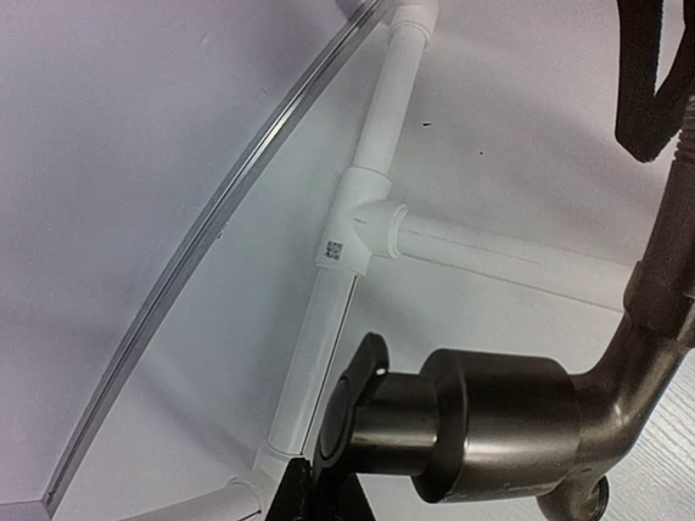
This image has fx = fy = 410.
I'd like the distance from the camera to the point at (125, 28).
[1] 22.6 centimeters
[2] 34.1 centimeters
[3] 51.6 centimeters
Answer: 1
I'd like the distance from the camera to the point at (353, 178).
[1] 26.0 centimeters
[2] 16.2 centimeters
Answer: 1
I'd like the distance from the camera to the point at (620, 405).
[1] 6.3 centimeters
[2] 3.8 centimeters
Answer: 1
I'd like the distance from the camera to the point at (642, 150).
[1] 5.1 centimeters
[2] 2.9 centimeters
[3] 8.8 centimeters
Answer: 3
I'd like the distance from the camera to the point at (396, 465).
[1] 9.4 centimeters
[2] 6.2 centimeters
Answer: 2
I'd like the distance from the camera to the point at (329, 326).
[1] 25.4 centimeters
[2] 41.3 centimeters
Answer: 1
